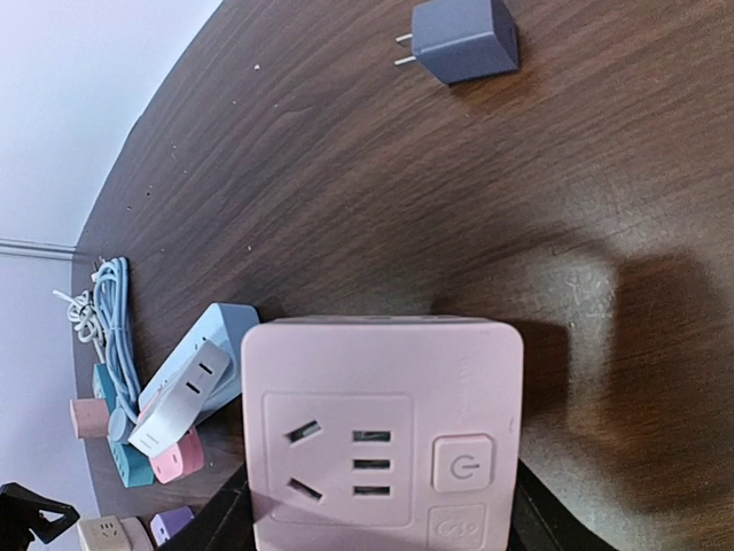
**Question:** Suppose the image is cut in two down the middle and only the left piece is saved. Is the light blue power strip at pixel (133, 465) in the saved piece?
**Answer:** yes

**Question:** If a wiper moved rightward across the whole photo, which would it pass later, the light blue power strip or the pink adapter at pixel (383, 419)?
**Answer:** the pink adapter

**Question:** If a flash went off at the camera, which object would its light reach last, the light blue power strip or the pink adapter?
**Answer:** the light blue power strip

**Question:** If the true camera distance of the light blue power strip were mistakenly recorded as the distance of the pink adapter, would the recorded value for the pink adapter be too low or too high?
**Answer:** too high

